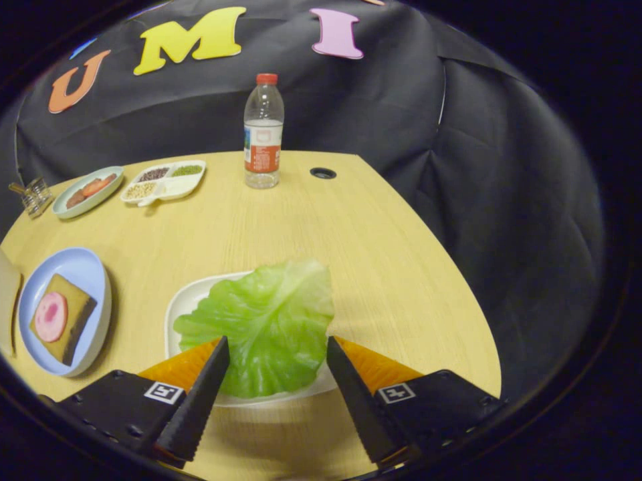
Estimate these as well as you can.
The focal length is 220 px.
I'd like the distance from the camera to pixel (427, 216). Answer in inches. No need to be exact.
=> 29 inches
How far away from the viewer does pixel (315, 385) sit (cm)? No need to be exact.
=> 14 centimetres
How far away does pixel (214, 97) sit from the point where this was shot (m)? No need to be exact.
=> 0.44 metres
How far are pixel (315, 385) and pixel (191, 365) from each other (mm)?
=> 104 millimetres
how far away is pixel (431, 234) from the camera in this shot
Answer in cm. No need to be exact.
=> 34 centimetres
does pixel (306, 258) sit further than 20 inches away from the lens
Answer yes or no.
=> No
